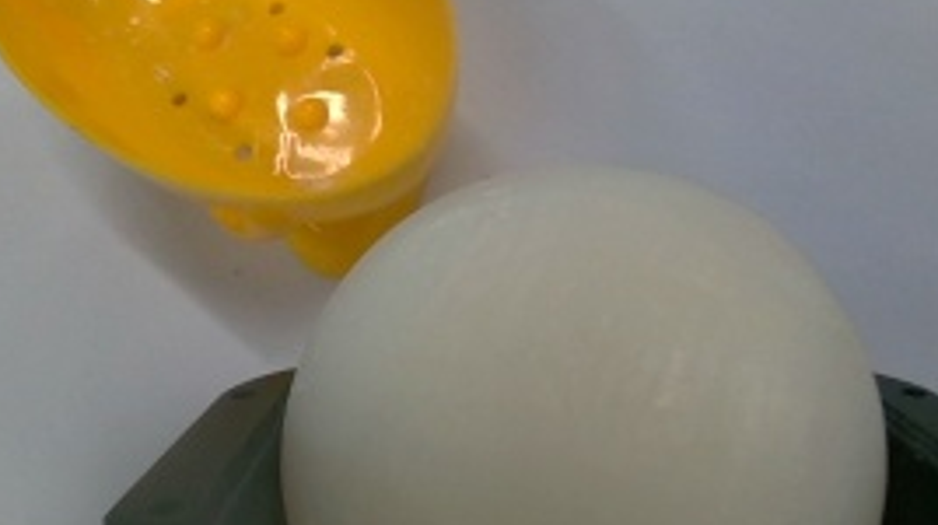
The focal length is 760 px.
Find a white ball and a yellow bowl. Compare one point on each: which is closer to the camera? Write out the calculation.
White ball: pixel (582, 442), depth: about 6.4 cm
Yellow bowl: pixel (250, 68), depth: about 16.5 cm
Depths: 6.4 < 16.5
Closer: white ball
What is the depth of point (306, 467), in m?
0.073
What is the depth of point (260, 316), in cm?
18.8
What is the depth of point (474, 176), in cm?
18.8
